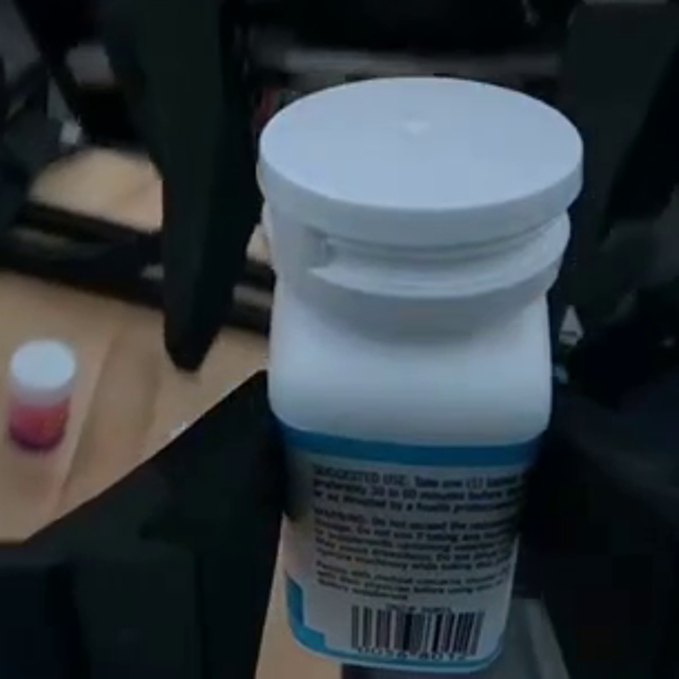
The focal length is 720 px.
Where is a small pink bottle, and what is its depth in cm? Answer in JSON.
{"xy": [43, 359], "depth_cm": 44.3}
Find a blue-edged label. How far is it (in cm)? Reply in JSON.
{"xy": [404, 510], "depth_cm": 9.0}
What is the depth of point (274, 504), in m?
0.090
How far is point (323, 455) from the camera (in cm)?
8.8
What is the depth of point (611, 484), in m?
0.072
